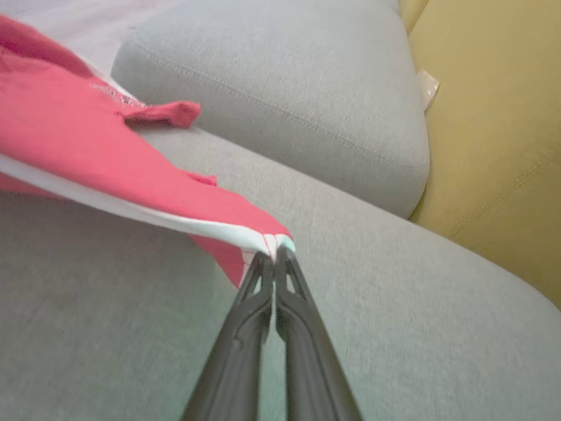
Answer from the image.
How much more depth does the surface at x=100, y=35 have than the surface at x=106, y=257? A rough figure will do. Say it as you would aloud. Thirty-five inches.
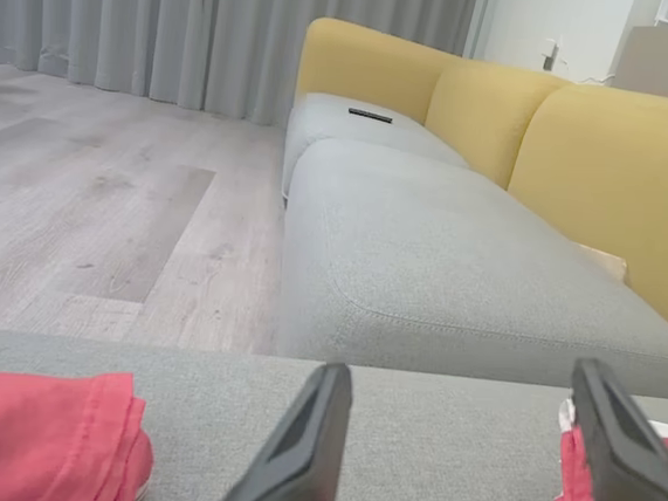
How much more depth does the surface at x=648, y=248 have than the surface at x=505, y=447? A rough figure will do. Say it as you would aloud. Twenty-four inches.
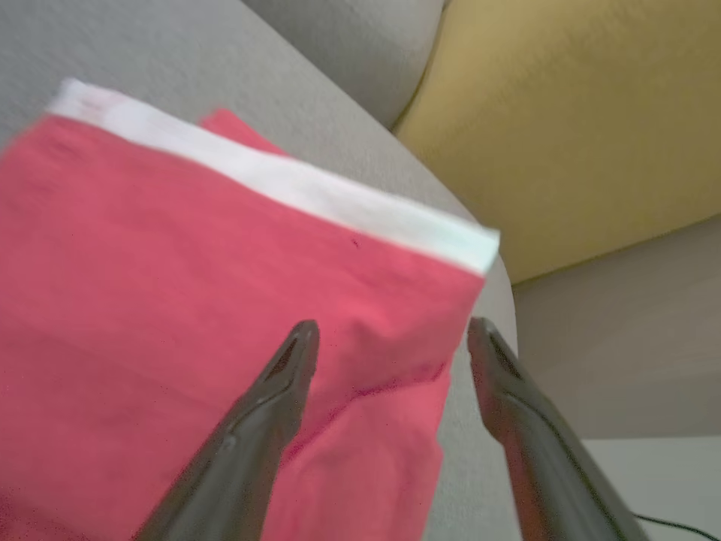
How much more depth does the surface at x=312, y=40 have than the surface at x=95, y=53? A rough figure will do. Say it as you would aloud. Nine inches.
